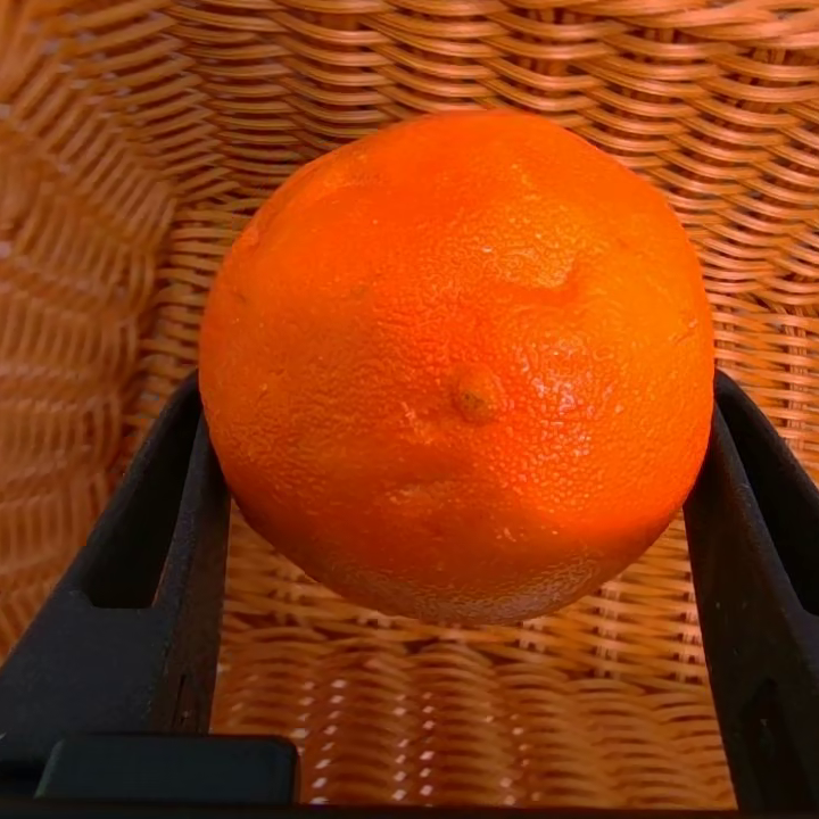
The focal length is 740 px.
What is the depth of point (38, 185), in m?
0.168
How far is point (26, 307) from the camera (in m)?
0.171
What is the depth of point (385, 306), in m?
0.082
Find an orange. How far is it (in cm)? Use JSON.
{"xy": [455, 331], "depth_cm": 8.0}
